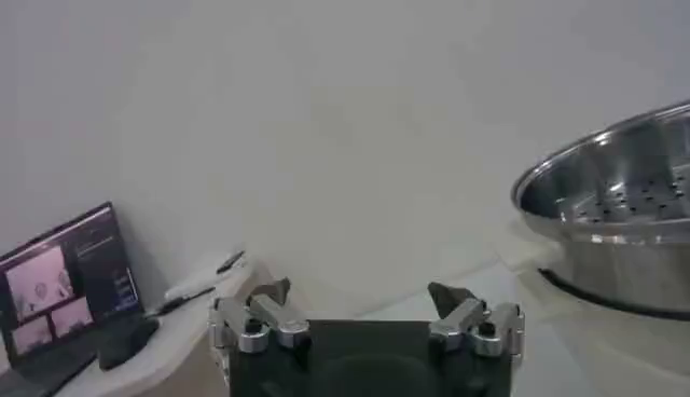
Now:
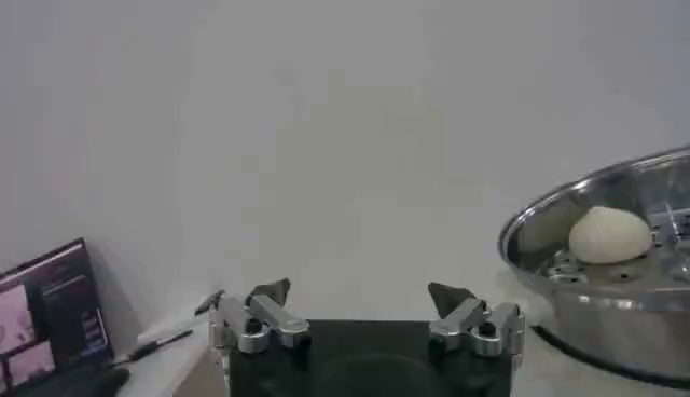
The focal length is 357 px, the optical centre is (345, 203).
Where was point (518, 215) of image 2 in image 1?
[533, 167]
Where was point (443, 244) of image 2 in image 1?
[459, 204]
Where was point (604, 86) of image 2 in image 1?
[635, 35]
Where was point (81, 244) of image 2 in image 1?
[109, 207]
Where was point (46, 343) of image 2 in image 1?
[83, 299]
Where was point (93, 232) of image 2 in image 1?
[119, 194]
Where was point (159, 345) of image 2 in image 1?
[185, 300]
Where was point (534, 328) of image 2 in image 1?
[546, 274]
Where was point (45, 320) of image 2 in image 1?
[81, 279]
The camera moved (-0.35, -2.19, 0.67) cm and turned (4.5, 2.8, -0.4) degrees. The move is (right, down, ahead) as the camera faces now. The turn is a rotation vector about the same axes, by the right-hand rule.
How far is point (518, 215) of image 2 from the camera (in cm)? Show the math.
Same point in image 1: (533, 167)
Lens distortion: small
Corrected for the turn = (533, 167) rotated by (-4.5, -2.8, 0.4) degrees = (511, 197)
Shift in y = 197 - 215 = -18 px
Pixels from centre = 197 - 203 = -6 px
Depth = (focal length * move down - pixels from centre * move ahead) / shift = (357 * (-2.19) - (-6) * 0.67) / (-18) = (-781.83 - (-4.02)) / (-18) = -777.81 / (-18) = 43.2 cm
